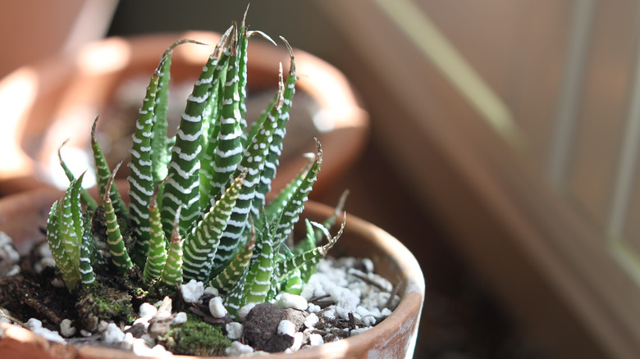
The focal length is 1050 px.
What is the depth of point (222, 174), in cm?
26.0
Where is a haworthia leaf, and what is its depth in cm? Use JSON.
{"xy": [188, 155], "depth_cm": 25.0}
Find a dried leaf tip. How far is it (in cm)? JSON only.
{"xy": [110, 184], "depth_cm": 23.4}
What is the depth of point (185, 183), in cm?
25.4
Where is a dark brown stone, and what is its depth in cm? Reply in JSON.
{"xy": [266, 329], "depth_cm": 24.4}
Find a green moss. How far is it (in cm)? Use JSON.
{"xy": [197, 338], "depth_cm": 23.8}
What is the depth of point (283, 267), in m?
0.264
